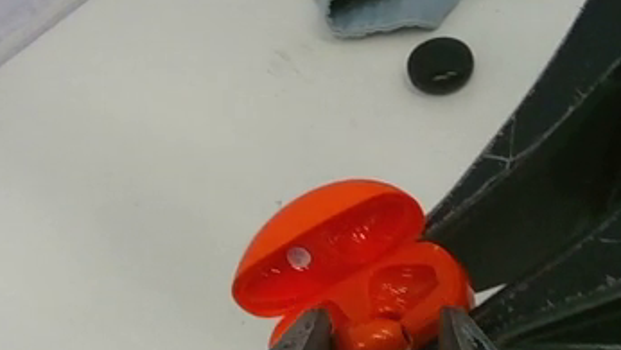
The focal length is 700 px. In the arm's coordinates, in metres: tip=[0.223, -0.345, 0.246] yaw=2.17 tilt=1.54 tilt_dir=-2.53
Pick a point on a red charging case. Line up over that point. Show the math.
Red charging case: pixel (343, 252)
Where the gripper would land: (385, 331)
Offset right in the image ~ -0.008 m
Offset up in the image ~ 0.018 m
Image right, in the arm's axes = (cos(yaw), sin(yaw)) = (cos(2.17), sin(2.17)) = (-0.564, 0.826)
Image up, in the arm's axes = (-sin(yaw), cos(yaw)) = (-0.826, -0.564)
Move = offset right * image right + offset up * image up = -0.008 * (-0.564, 0.826) + 0.018 * (-0.826, -0.564) = (-0.010, -0.017) m
Goal = tip + move = (0.223, -0.345) + (-0.010, -0.017) = (0.213, -0.362) m
Distance to move = sqrt((-0.010)**2 + (-0.017)**2) = 0.01972 m
Lined up before moving (within 0.02 m)? 0.01972 < 0.02, so yes
